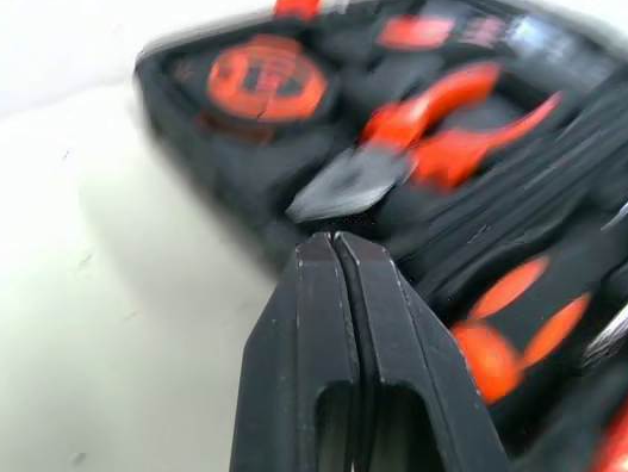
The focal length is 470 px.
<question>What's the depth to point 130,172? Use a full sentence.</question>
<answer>Along the camera's viewing axis, point 130,172 is 180 mm out.</answer>
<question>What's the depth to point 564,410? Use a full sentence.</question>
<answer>Along the camera's viewing axis, point 564,410 is 120 mm out.</answer>
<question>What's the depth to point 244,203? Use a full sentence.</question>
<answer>Along the camera's viewing axis, point 244,203 is 145 mm out.</answer>
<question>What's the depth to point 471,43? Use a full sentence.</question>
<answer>Along the camera's viewing axis, point 471,43 is 220 mm out.</answer>
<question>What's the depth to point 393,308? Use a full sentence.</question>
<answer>Along the camera's viewing axis, point 393,308 is 70 mm out.</answer>
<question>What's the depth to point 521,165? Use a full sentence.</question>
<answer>Along the camera's viewing axis, point 521,165 is 159 mm out.</answer>
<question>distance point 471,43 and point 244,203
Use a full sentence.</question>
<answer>Taking depth into account, point 471,43 and point 244,203 are 145 mm apart.</answer>
